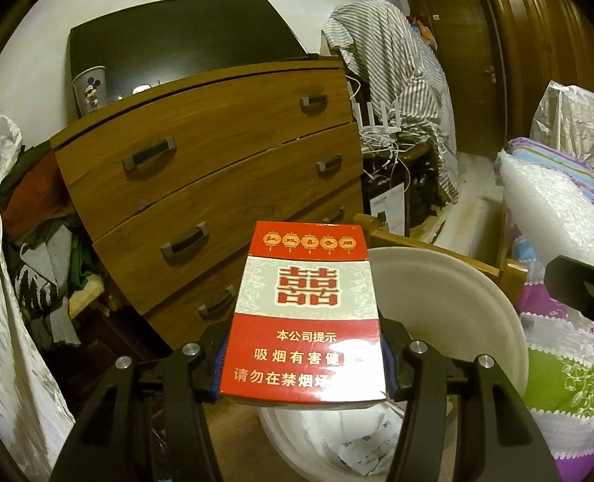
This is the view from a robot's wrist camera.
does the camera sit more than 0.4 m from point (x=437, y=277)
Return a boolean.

False

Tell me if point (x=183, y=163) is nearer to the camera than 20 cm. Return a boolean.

False

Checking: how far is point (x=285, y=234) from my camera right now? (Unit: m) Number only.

0.117

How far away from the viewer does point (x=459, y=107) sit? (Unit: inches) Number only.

68.7

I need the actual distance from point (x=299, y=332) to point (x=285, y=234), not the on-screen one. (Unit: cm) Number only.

5.1

